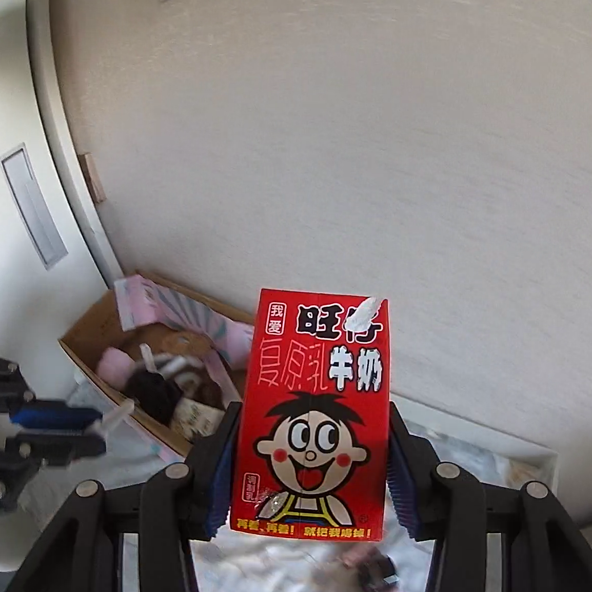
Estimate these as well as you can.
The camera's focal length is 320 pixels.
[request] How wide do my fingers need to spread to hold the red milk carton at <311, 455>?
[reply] 0.045m
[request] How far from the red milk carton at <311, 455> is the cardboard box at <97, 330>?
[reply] 0.456m
